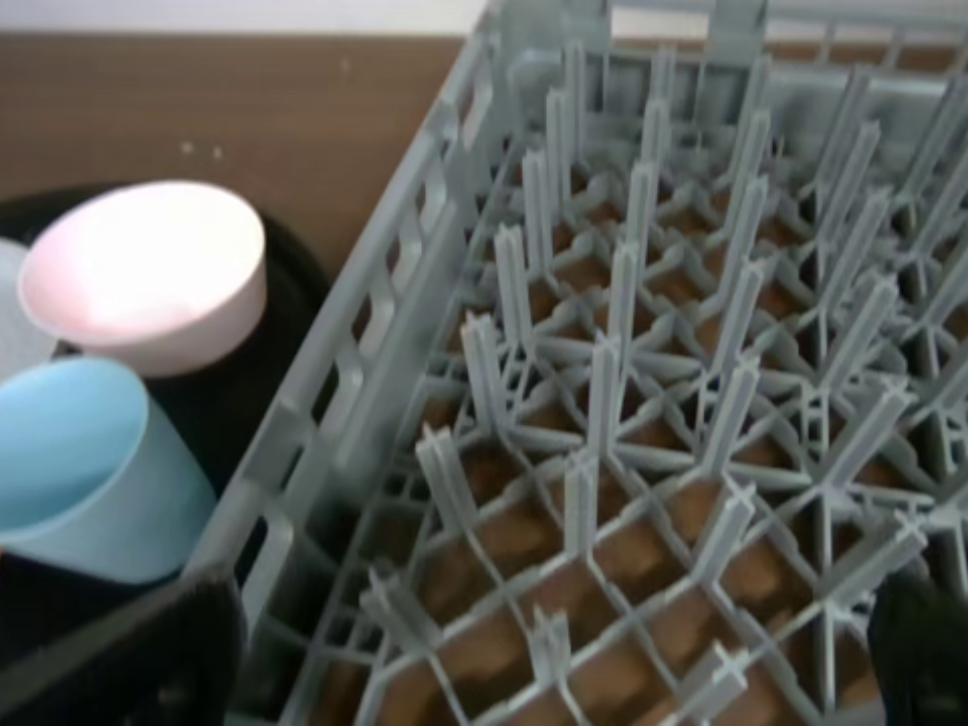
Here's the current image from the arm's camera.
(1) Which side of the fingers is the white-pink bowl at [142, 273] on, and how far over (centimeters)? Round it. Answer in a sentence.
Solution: To be in line with the white-pink bowl at [142, 273], the fingertips should slide 25 cm left.
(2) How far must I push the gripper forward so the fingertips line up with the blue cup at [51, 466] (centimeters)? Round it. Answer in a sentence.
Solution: The fingertips would draw even with the blue cup at [51, 466] after a forward move of 16 cm.
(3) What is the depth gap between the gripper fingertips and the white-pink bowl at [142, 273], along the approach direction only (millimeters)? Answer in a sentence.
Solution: Moving straight along its axis, the tool tip reaches the level of the white-pink bowl at [142, 273] after 307 mm.
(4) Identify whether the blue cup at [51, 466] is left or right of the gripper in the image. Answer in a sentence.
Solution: The blue cup at [51, 466] lies to the gripper's left.
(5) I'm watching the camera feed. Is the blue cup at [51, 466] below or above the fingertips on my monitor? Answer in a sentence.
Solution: In the image, the blue cup at [51, 466] is above the fingertips.
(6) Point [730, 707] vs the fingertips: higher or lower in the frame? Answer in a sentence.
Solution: Point [730, 707] is lower in the frame.
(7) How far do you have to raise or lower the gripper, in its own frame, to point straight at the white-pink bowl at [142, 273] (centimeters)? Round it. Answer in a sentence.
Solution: The gripper's vertical error to the white-pink bowl at [142, 273], expressed in its own frame, is 4 cm down.
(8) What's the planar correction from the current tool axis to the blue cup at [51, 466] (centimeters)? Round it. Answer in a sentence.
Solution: In the tool frame, pointing the fingers straight at the blue cup at [51, 466] calls for a shift of 22 cm left and 9 cm down.
